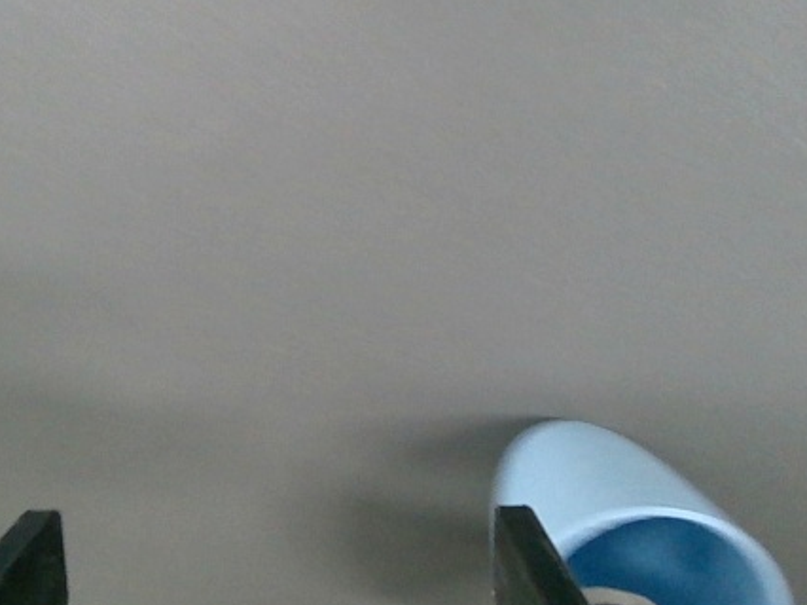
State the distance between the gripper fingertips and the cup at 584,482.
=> 0.125 m away.
